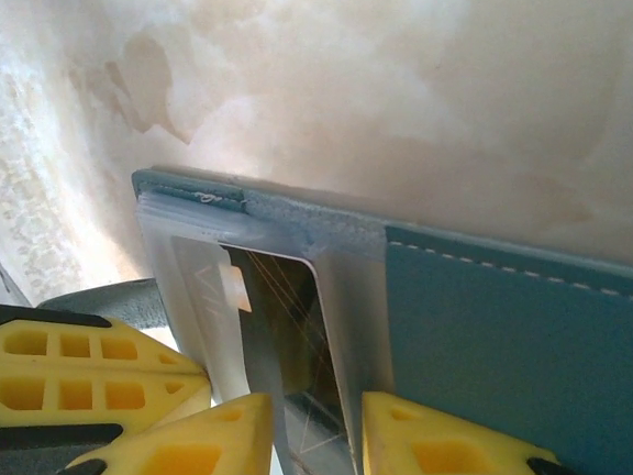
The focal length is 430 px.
Question: Estimate the distance between the camera and point (617, 121).
Answer: 1.9 inches

Question: Estimate the distance between the camera and point (301, 372).
Answer: 3.8 inches

Question: Estimate the distance between the camera and point (358, 324).
Answer: 3.3 inches

Question: Estimate the distance between the camera and point (124, 396).
Answer: 4.6 inches

Question: Estimate the distance between the camera and point (279, 257).
Answer: 3.4 inches

Question: Estimate the distance between the camera and point (485, 408).
Answer: 2.8 inches

